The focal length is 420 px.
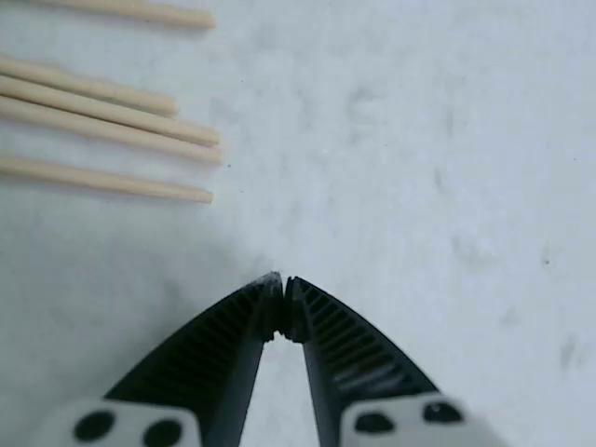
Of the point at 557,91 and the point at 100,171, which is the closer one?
the point at 100,171

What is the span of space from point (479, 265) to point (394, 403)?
0.117 m

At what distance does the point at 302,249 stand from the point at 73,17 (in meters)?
0.107

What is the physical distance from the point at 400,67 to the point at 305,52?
0.042 metres

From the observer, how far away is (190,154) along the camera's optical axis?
142 mm

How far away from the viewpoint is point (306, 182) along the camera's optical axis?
0.516ft

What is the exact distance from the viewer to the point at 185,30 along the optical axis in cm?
14.9

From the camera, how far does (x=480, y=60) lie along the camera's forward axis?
191 millimetres

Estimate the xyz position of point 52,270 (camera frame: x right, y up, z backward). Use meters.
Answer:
(-0.076, -0.014, -0.127)

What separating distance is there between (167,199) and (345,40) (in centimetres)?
9.5

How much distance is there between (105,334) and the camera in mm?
129

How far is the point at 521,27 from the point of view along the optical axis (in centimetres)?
20.2

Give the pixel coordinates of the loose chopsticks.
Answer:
(112, 117)

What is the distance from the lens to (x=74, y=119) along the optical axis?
0.427 ft

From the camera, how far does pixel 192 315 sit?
139 millimetres

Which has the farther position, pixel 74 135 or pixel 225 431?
pixel 74 135

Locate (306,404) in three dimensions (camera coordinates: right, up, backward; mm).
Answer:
(0, -63, -147)

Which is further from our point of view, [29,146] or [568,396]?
[568,396]
